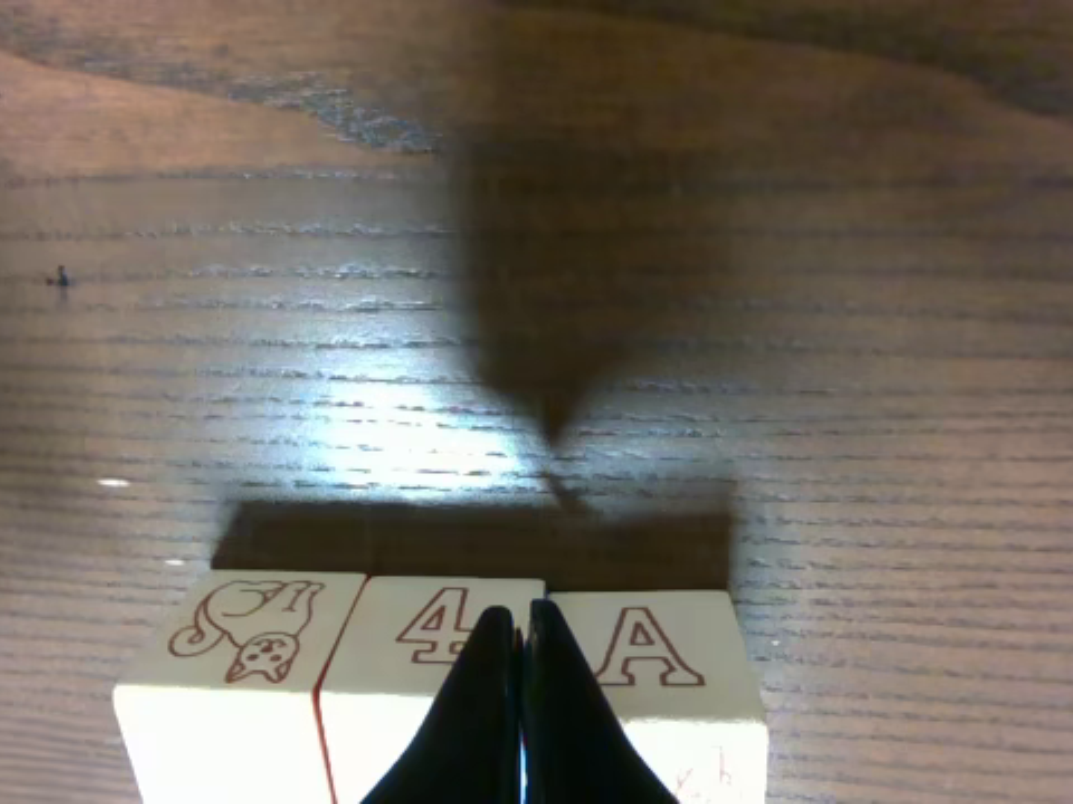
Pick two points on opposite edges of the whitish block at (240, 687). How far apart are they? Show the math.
True size: about 2.9 cm
Edge pixels: (117, 687), (314, 687)
Size in the image = 314 - 117 = 197 px
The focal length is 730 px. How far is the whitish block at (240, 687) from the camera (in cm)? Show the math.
Distance = focal length * true size / size in the image = 730 * 2.9 / 197 = 10.7 cm
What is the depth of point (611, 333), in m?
0.11
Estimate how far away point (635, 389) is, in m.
0.11
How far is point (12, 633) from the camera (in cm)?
13.9
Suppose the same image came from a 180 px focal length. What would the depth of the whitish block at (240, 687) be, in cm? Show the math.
Distance = focal length * true size / size in the image = 180 * 2.9 / 197 = 2.6 cm
